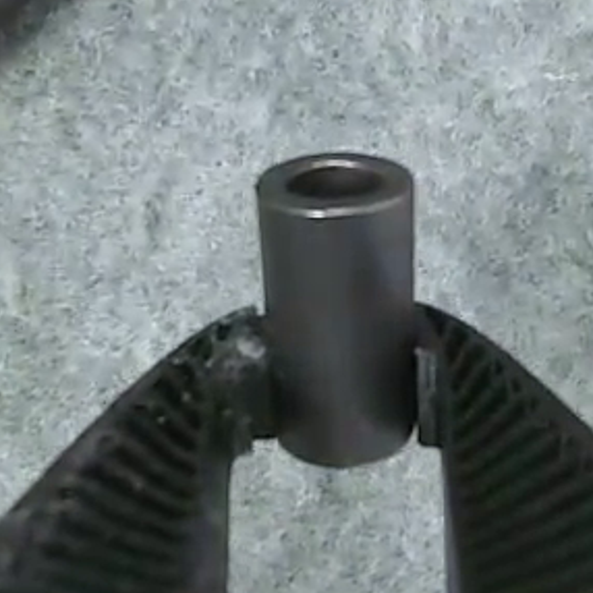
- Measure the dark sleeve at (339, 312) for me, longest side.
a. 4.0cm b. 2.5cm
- a
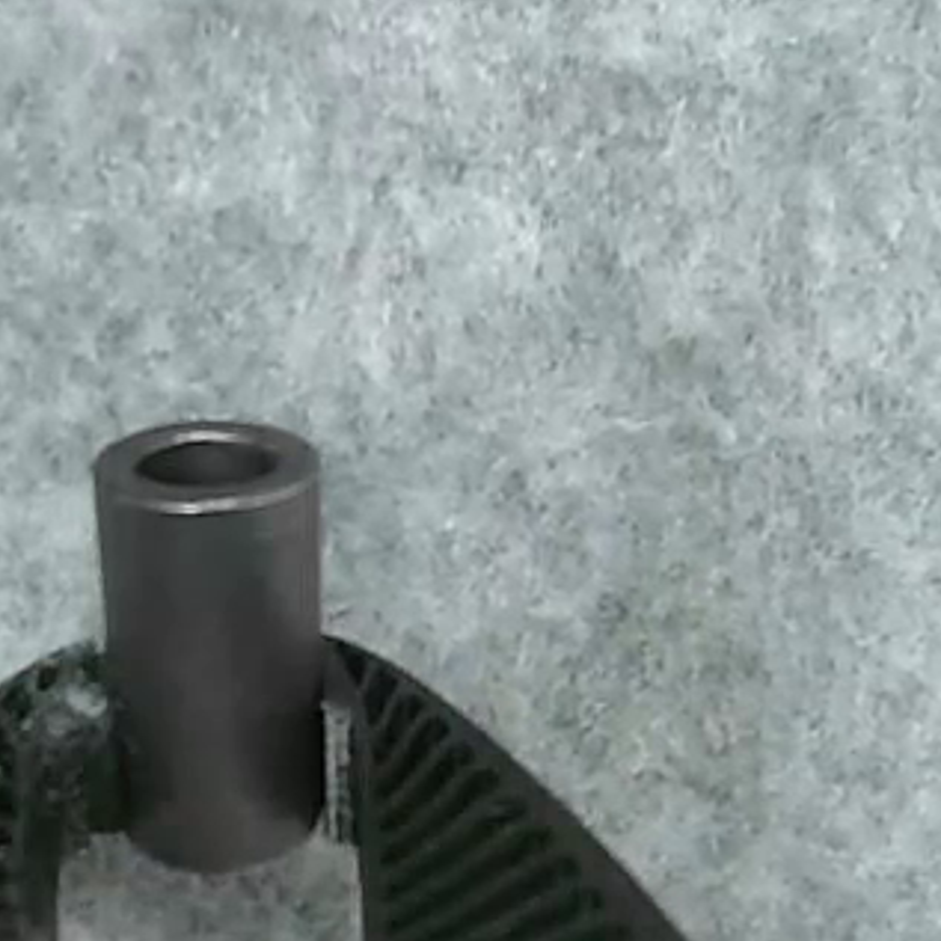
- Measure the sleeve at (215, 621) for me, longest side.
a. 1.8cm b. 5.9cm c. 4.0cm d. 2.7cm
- c
